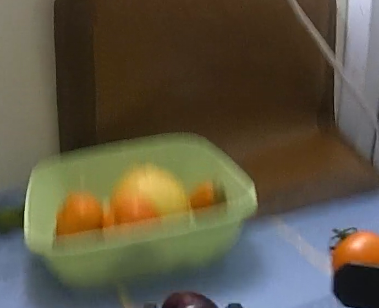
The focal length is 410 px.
> Looking at this photo, what's the depth of pixel (x=87, y=199) in centimetres? Format: JSON
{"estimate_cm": 29.7}
> In this picture, how far from the camera is the brown cushion @ (x=200, y=61) in centimetres? Format: JSON
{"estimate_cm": 45.0}
> Please report the distance between the lens and pixel (x=336, y=174). Measure in centimetres. Format: JSON
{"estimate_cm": 45.9}
